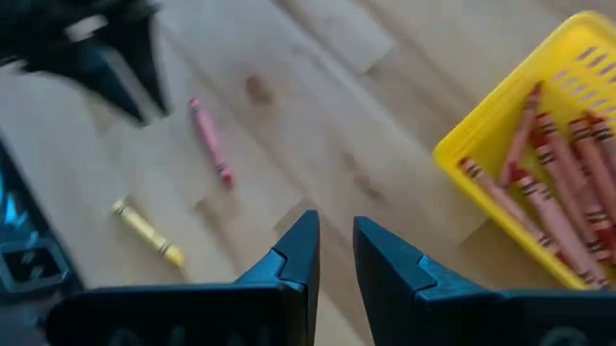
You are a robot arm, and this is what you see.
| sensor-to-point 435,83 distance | 23.8 centimeters. |
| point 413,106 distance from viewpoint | 24.0 centimeters. |
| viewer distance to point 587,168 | 19.6 centimeters. |
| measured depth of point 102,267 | 29.7 centimeters. |
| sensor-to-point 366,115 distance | 24.9 centimeters. |
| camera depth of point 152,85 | 22.9 centimeters. |
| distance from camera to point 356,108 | 25.2 centimeters. |
